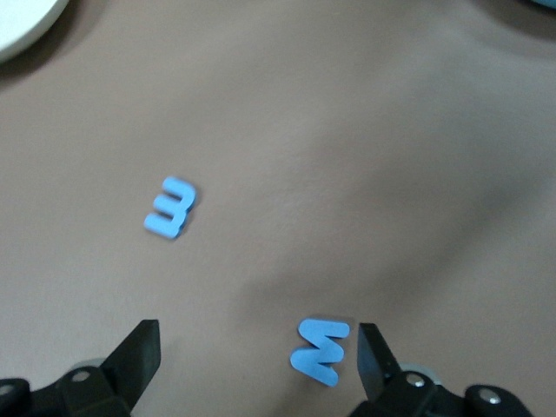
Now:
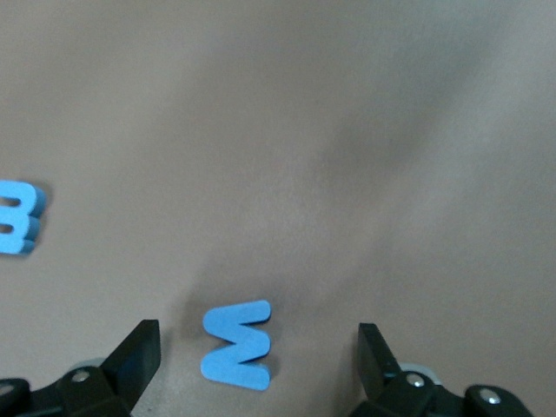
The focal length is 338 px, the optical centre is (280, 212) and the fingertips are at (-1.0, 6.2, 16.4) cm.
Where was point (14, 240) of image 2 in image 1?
[173, 226]
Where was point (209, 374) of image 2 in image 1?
[296, 365]
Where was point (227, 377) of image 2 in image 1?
[308, 370]
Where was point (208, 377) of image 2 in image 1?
[294, 366]
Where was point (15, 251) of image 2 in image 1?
[173, 235]
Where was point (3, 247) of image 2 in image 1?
[166, 230]
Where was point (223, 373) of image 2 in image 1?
[306, 367]
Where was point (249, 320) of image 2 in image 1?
[333, 334]
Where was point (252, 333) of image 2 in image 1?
[333, 345]
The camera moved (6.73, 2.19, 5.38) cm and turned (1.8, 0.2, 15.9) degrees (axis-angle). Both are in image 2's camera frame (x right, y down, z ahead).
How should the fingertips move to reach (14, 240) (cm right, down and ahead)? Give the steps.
Same point in image 1: (173, 226)
Lens distortion: small
Without the rotation = (173, 226) rotated by (-1.8, -0.2, -15.9) degrees = (181, 266)
Parallax in x = 181 - 14 = 167 px
Pixels from centre = 181 - 280 = -99 px
Depth = (focal length · move right - pixels from centre · move ahead) / parallax = (338 · 6.73 - (-99) · 5.38) / 167 = (2274.74 - (-532.62)) / 167 = 2807.36 / 167 = 16.8 cm
Right of the camera ≈ -13.4 cm
Down from the camera ≈ 1.4 cm
From the fingertips = (right, down, depth) - fingertips = (-13.4, 1.4, 16.8) - (-1.0, 6.2, 16.4) = (-12.4, -4.8, 0.4) cm
Would the fingertips close on that exact spot? no
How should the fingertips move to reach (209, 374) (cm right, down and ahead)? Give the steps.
Same point in image 1: (296, 365)
Lens distortion: small
Without the rotation = (296, 365) rotated by (-1.8, -0.2, -15.9) degrees = (338, 368)
Parallax in x = 338 - 209 = 129 px
Pixels from centre = 338 - 280 = 58 px
Depth = (focal length · move right - pixels from centre · move ahead) / parallax = (338 · 6.73 - 58 · 5.38) / 129 = (2274.74 - 312.04) / 129 = 1962.7 / 129 = 15.2 cm
Right of the camera = (x - centre x) · depth / focal length = (209 - 280) · 15.2 / 338 = -3.2 cm
Down from the camera = (y - centre y) · depth / focal length = (374 - 212) · 15.2 / 338 = 7.3 cm
From the fingertips = (right, down, depth) - fingertips = (-3.2, 7.3, 15.2) - (-1.0, 6.2, 16.4) = (-2.2, 1.1, -1.2) cm
Would the fingertips close on that exact spot? maybe
